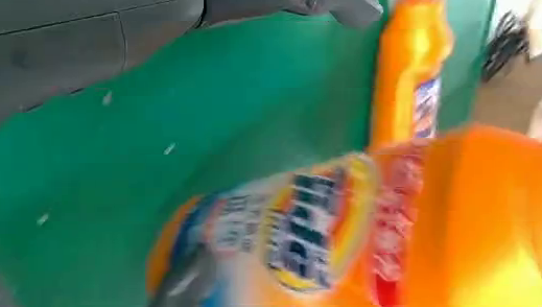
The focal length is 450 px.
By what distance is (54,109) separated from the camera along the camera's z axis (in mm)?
231

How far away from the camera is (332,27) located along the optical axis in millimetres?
389

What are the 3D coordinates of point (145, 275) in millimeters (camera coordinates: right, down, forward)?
(-93, 90, 335)

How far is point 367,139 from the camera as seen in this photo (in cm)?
52.2

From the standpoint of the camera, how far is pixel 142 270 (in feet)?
1.086

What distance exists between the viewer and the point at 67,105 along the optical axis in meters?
0.235

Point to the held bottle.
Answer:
[439,257]

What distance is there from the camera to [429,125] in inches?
19.07

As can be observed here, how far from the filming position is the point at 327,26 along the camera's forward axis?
383 mm

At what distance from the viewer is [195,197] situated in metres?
0.333
